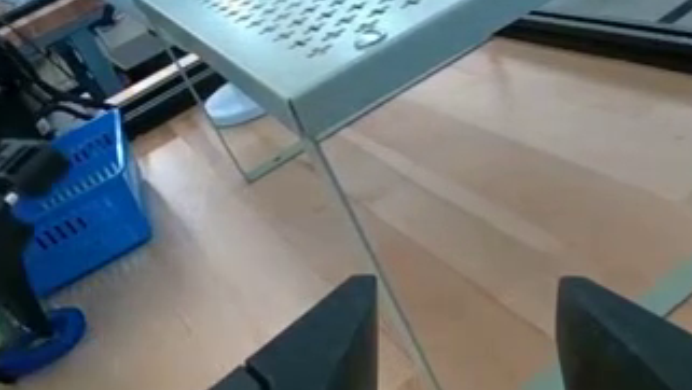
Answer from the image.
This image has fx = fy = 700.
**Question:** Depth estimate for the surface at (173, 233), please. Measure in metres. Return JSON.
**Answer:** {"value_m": 0.500}

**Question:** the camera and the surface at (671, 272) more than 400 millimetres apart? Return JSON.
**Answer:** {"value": false}

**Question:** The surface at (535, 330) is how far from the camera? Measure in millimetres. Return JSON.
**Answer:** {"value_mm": 289}

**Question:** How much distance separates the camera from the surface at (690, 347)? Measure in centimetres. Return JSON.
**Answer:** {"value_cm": 7.6}

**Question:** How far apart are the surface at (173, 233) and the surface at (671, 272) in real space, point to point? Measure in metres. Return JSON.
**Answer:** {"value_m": 0.335}

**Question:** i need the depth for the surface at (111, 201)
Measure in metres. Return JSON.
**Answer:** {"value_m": 0.483}

